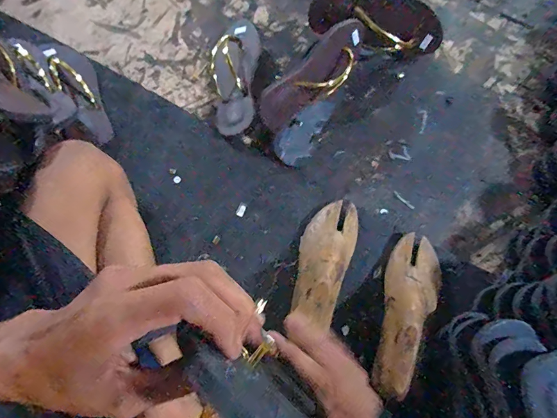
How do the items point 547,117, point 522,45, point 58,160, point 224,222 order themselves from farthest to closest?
point 522,45
point 547,117
point 224,222
point 58,160

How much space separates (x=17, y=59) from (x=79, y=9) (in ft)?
0.696

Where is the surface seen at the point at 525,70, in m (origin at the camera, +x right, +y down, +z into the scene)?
(0.471, -0.263, 0.693)

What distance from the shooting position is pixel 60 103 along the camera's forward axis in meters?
0.590

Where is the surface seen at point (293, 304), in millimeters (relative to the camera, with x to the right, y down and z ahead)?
(21, 128, 487)

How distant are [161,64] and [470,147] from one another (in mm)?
592

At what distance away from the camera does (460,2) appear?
2.397 ft

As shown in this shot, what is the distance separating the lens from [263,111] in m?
0.611

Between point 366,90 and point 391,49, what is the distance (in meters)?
0.079

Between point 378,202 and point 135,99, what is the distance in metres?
0.471

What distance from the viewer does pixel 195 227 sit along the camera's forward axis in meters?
0.585

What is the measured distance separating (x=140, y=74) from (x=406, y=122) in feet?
1.633

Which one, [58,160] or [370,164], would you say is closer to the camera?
[58,160]

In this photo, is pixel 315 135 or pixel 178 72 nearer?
pixel 315 135

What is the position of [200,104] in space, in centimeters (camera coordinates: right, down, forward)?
(-14.1, -19.0, 66.3)

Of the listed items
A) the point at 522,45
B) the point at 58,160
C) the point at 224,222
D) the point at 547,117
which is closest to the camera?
the point at 58,160

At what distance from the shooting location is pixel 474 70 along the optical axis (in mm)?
691

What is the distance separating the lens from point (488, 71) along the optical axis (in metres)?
0.693

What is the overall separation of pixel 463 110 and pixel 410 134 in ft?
0.395

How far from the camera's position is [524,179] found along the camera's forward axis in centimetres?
62.0

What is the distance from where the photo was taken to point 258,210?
59.5 cm

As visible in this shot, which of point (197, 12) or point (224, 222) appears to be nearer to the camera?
point (224, 222)

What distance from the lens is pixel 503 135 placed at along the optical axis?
655 mm
